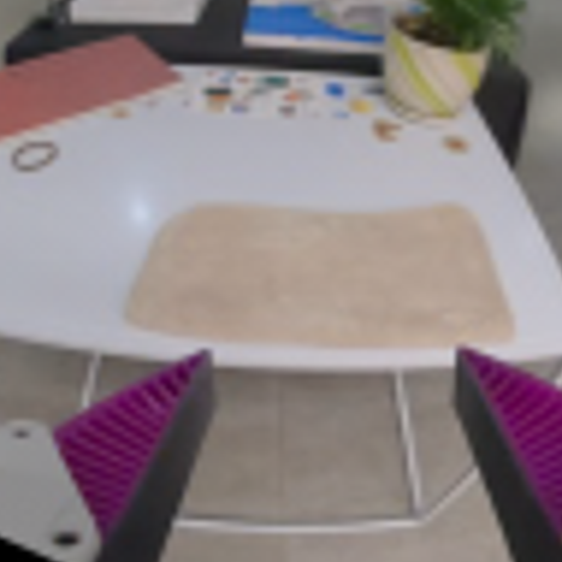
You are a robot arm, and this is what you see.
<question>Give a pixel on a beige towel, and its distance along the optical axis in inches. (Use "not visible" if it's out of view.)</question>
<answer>(328, 269), 22.2 inches</answer>
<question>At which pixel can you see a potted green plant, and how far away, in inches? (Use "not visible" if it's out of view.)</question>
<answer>(446, 20), 26.9 inches</answer>
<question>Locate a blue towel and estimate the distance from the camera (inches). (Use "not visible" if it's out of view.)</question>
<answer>not visible</answer>
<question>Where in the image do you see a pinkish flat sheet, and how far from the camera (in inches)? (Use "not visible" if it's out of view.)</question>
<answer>(79, 85), 32.0 inches</answer>
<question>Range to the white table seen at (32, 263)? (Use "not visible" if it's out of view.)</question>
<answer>21.7 inches.</answer>
